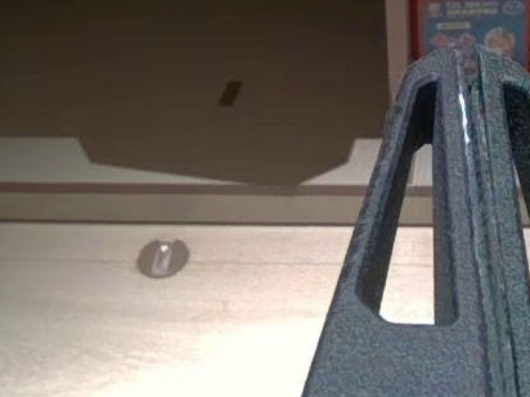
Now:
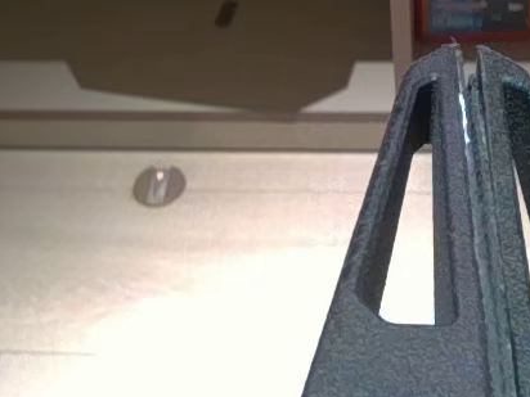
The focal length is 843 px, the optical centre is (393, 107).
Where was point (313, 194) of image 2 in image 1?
[313, 266]
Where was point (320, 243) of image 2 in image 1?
[320, 313]
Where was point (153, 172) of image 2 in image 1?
[158, 245]
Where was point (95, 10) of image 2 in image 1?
[107, 90]
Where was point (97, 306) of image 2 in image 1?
[99, 374]
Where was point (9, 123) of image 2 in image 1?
[20, 196]
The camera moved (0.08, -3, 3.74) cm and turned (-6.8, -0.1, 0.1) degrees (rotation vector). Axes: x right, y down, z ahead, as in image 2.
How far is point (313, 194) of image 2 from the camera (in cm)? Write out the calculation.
Same point in image 1: (313, 266)
Lens distortion: small
Without the rotation = (313, 266) rotated by (6.8, 0.1, -0.1) degrees = (316, 164)
Parallax in y = 164 - 194 = -30 px
Pixels from centre = 164 - 107 = 57 px
Depth = (focal length · move down - pixels from centre · move ahead) / parallax = (843 · (-3) - 57 · 3.74) / (-30) = (-2529 - 213.18) / (-30) = -2742.18 / (-30) = 91.4 cm
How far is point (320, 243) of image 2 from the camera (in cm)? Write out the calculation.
Same point in image 1: (320, 313)
Lens distortion: small
Without the rotation = (320, 313) rotated by (6.8, 0.1, -0.1) degrees = (323, 210)
Parallax in y = 210 - 243 = -33 px
Pixels from centre = 210 - 107 = 103 px
Depth = (focal length · move down - pixels from centre · move ahead) / parallax = (843 · (-3) - 103 · 3.74) / (-33) = (-2529 - 385.22) / (-33) = -2914.22 / (-33) = 88.3 cm
